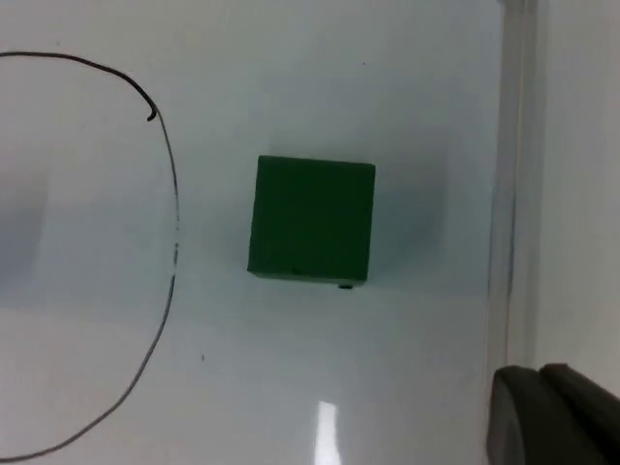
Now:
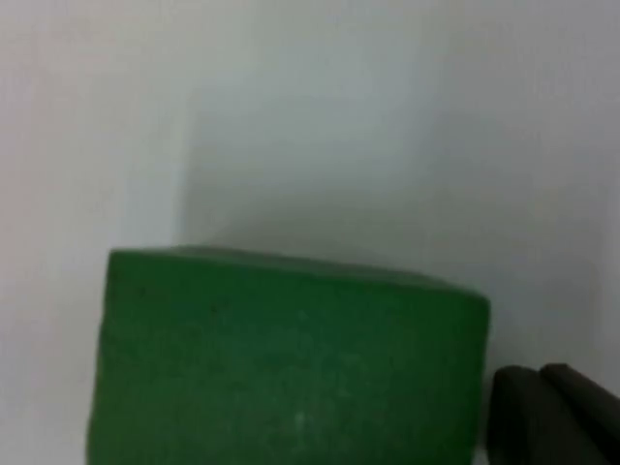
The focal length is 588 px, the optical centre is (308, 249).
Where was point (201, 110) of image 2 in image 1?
[272, 121]
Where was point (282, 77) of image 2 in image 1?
[307, 105]
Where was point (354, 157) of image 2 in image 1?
[341, 138]
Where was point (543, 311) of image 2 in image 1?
[428, 202]
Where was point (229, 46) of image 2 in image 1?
[283, 93]
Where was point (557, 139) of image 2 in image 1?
[431, 127]
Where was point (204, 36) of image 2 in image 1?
[273, 89]
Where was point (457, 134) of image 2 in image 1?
[386, 126]
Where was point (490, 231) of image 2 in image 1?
[403, 168]
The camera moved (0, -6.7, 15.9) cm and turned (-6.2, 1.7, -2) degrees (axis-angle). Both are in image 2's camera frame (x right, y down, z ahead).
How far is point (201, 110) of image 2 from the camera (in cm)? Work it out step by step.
Match in image 1: (272, 121)
Lens distortion: small
Corrected for the turn = (272, 121) rotated by (6.2, -1.7, 2) degrees = (259, 51)
Parallax in y = 51 - 110 = -59 px
Pixels from centre = 51 - 249 = -198 px
Depth = (focal length · move down - pixels from centre · move ahead) / parallax = (588 · (-6.7) - (-198) · 15.9) / (-59) = (-3939.6 - (-3148.2)) / (-59) = -791.4 / (-59) = 13.4 cm
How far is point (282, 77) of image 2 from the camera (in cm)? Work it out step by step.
Match in image 1: (307, 105)
Lens distortion: small
Corrected for the turn = (307, 105) rotated by (6.2, -1.7, 2) degrees = (296, 35)
Parallax in y = 35 - 77 = -42 px
Pixels from centre = 35 - 249 = -214 px
Depth = (focal length · move down - pixels from centre · move ahead) / parallax = (588 · (-6.7) - (-214) · 15.9) / (-42) = (-3939.6 - (-3402.6)) / (-42) = -537 / (-42) = 12.8 cm
